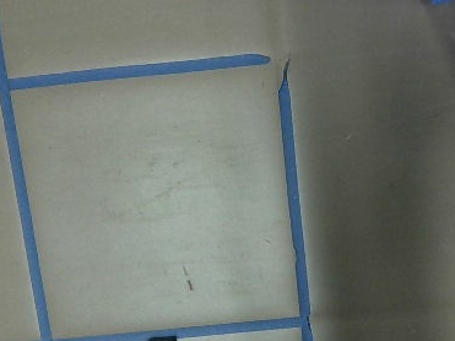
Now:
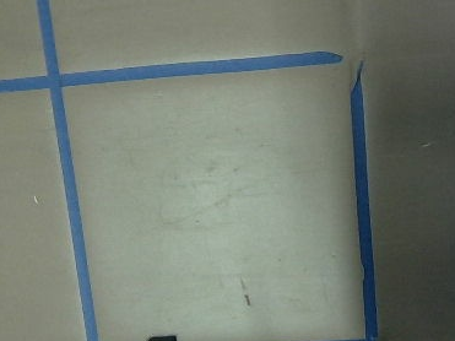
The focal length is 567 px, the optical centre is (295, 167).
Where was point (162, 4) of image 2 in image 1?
[102, 12]
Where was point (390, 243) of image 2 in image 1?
[319, 228]
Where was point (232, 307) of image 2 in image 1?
[176, 292]
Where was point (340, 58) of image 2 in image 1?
[268, 59]
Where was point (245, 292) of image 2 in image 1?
[188, 278]
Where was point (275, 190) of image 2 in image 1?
[212, 182]
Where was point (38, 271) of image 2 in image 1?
out of view
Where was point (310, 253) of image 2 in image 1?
[247, 239]
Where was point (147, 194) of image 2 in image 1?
[93, 189]
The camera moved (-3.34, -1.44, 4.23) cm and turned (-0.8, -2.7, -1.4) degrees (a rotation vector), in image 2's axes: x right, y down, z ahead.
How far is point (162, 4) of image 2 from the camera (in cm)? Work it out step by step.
Same point in image 1: (102, 12)
Lens distortion: small
With the camera's turn undone = (102, 12) rotated by (0.8, 2.7, 1.4) degrees = (135, 1)
Shift in x = 135 − 162 = -27 px
Pixels from centre = 135 − 295 = -160 px
Depth = (focal length × move right − pixels from centre × move ahead) ÷ shift = (567 × (-3.34) − (-160) × 4.23) ÷ (-27) = (-1893.78 − (-676.8)) ÷ (-27) = -1216.98 ÷ (-27) = 45.1 cm
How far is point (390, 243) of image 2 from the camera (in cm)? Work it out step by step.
Same point in image 1: (319, 228)
Lens distortion: small
With the camera's turn undone = (319, 228) rotated by (0.8, 2.7, 1.4) degrees = (344, 221)
Shift in x = 344 − 390 = -46 px
Pixels from centre = 344 − 295 = 49 px
Depth = (focal length × move right − pixels from centre × move ahead) ÷ shift = (567 × (-3.34) − 49 × 4.23) ÷ (-46) = (-1893.78 − 207.27) ÷ (-46) = -2101.05 ÷ (-46) = 45.7 cm
